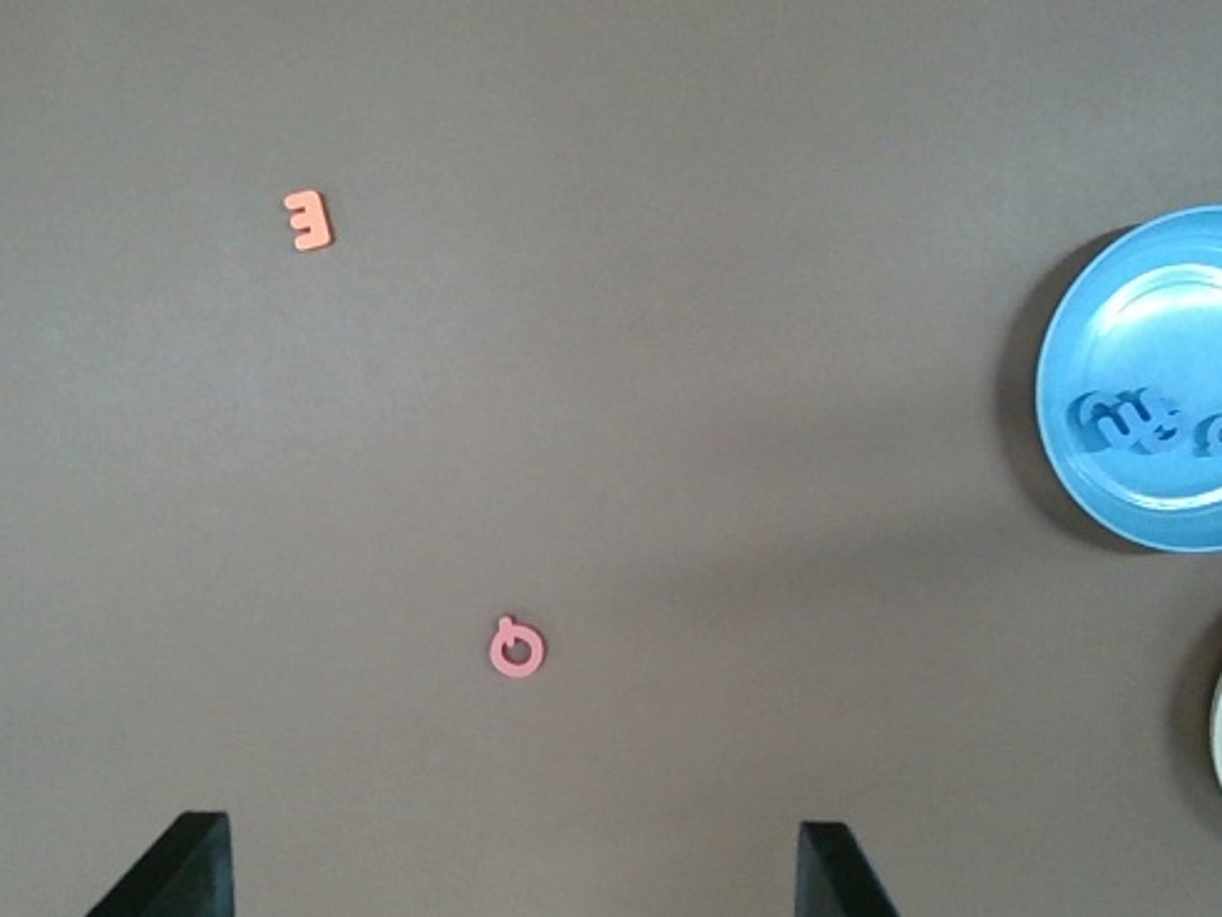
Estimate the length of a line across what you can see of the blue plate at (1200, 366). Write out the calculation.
True span ≈ 19.7 cm
Edge pixels: (1199, 207), (1199, 550)
Span in the image = 550 - 207 = 343 px
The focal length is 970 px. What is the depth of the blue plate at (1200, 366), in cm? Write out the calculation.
Distance from the camera = focal length · true span / span in the image = 970 · 19.7 / 343 = 55.7 cm
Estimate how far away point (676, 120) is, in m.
0.552
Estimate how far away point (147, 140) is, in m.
0.554
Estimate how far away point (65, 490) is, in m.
0.584
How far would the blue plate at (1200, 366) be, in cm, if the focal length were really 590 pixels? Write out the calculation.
Distance from the camera = focal length · true span / span in the image = 590 · 19.7 / 343 = 33.9 cm
